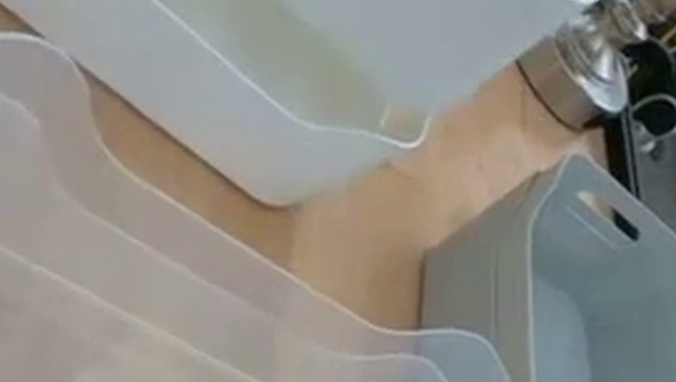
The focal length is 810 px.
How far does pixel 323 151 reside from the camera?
329 mm

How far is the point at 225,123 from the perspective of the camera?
32.6cm

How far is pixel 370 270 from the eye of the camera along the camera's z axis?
0.410 m

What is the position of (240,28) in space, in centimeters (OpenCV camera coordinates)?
(-3.8, -6.5, 34.6)

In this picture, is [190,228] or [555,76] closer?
[190,228]

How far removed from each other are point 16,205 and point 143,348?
0.069m

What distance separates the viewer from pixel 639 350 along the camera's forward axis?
0.447 m

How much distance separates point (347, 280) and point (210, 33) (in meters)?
0.130

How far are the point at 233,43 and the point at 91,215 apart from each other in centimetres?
12.0

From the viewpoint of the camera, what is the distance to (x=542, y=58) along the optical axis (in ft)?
2.056

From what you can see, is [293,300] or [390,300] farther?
[390,300]

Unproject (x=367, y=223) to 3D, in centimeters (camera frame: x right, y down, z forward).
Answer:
(1.7, 1.8, 42.8)

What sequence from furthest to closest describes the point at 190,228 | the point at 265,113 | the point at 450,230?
the point at 450,230 → the point at 265,113 → the point at 190,228

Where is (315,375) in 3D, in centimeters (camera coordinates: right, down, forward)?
(-0.8, 6.9, 30.2)

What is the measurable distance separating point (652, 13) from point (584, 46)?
0.056 metres

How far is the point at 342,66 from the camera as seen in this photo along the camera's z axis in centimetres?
34.8

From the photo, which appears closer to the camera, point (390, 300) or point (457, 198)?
point (390, 300)

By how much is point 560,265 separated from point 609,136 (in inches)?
9.79

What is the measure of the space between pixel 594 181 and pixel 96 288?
0.262 meters

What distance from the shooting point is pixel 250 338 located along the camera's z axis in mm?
292

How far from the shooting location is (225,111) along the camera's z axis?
0.319m

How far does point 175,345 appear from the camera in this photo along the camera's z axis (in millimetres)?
297

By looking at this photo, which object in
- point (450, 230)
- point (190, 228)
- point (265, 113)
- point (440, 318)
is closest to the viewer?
point (190, 228)
